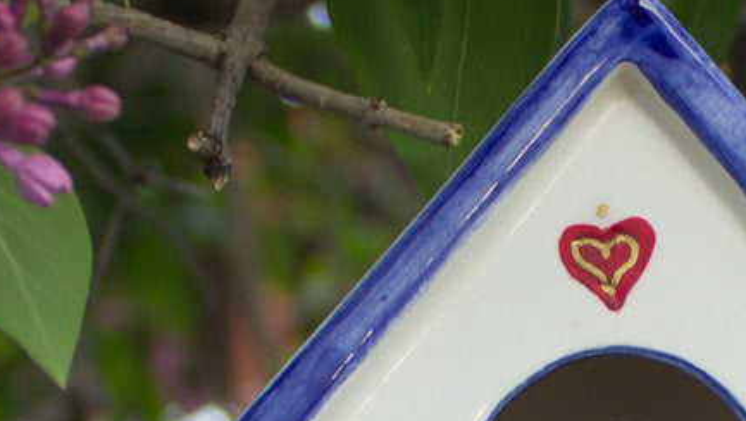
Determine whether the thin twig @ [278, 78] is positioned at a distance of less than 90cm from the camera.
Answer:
Yes.
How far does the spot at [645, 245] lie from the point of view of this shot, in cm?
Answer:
44.6cm.
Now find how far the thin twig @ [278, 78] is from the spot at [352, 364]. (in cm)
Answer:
5.4cm.
